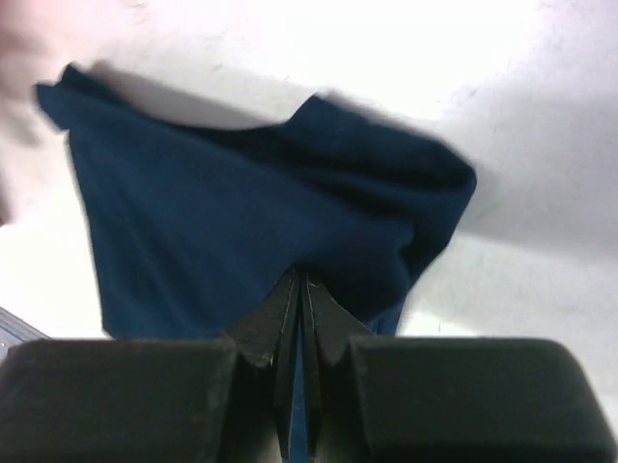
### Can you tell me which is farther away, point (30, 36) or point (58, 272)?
Point (58, 272).

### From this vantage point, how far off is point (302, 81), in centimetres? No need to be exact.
16 centimetres.

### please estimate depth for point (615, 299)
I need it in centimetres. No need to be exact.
14 centimetres.

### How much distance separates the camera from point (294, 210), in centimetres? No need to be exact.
15 centimetres.

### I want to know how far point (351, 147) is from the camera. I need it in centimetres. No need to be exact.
15 centimetres.

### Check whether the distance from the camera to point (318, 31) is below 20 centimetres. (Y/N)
Y.

